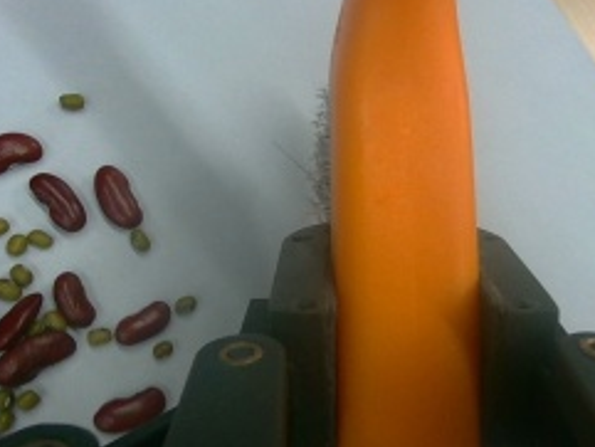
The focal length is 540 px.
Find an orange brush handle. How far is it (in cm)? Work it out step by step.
Pixel: (403, 161)
Opposite edges: (337, 277), (478, 276)
Size in pixels = sqrt((478 - 337)^2 + (277 - 276)^2) = 141 px
Real size ≈ 1.9 cm
Distance from the camera = focal length * real size / size in pixels = 540 * 1.9 / 141 = 7.3 cm
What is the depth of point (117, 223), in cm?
13.8
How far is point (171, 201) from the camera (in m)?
0.15
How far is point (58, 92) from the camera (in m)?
0.14
